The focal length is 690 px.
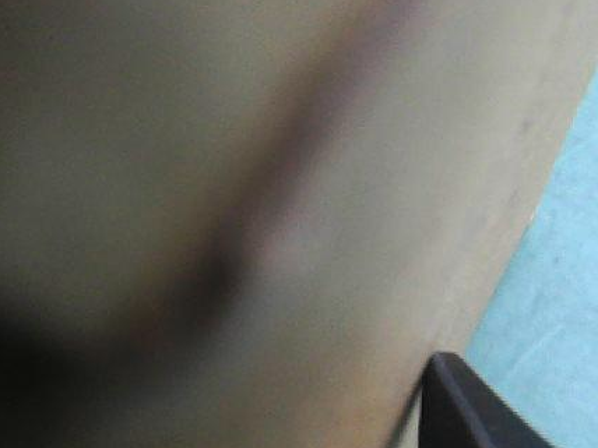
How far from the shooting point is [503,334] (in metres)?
0.201

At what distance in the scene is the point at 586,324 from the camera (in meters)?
0.198

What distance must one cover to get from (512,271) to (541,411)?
1.59 inches

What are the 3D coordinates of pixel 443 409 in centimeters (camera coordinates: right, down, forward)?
(2.2, 2.8, 10.3)

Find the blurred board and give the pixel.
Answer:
(210, 194)

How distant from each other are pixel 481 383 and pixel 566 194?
0.407 ft

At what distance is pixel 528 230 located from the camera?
0.209 meters

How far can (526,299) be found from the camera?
0.666 ft

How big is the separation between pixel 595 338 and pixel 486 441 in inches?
4.88

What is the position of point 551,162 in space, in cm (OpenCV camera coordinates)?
(7.6, -1.8, 20.7)

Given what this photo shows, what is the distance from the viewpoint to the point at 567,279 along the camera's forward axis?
20.3 centimetres

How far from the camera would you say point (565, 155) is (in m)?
0.214

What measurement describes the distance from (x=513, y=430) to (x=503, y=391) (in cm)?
11.0

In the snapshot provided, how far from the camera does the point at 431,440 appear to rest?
110 mm

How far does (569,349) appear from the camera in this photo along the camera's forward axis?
0.197 meters
